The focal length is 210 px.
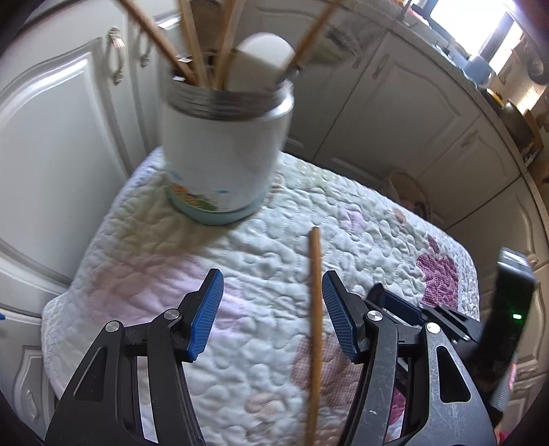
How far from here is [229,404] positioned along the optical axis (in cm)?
12.2

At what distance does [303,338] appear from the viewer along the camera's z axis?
0.163m

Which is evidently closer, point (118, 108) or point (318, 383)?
point (318, 383)

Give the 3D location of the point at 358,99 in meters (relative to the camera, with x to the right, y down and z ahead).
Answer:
(0.298, -0.433, 0.594)

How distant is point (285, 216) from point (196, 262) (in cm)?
9.7

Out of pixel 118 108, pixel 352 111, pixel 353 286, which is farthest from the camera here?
pixel 352 111

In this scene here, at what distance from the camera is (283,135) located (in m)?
0.142

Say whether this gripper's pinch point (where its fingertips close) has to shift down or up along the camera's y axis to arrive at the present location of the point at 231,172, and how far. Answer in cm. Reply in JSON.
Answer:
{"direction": "up", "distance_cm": 6.9}

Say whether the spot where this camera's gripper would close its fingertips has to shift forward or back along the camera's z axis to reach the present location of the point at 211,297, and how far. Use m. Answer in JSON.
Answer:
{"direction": "back", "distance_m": 0.031}

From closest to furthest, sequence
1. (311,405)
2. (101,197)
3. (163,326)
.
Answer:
(163,326), (311,405), (101,197)

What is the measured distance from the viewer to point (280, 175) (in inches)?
9.30

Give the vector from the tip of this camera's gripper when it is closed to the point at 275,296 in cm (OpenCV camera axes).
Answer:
(0.3, 2.7, 4.4)

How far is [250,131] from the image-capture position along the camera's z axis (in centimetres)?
11.2

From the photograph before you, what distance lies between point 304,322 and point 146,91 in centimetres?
48.5

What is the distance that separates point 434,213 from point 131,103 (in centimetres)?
132.1

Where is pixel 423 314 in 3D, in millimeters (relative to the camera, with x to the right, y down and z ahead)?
(143, 84, 149)

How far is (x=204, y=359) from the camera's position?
137mm

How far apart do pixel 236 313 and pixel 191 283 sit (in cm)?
4.4

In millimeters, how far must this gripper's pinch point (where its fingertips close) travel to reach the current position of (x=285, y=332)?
66

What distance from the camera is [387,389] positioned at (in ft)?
0.131

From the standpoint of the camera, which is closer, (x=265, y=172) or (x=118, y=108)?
(x=265, y=172)

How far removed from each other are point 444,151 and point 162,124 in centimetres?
94.6

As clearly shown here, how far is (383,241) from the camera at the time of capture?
23.2cm

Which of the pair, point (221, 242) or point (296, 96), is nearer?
point (221, 242)

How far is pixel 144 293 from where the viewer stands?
14.6 cm

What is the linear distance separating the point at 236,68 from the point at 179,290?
0.592 ft

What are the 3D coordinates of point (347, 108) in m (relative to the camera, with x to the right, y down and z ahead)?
(0.270, -0.415, 0.641)
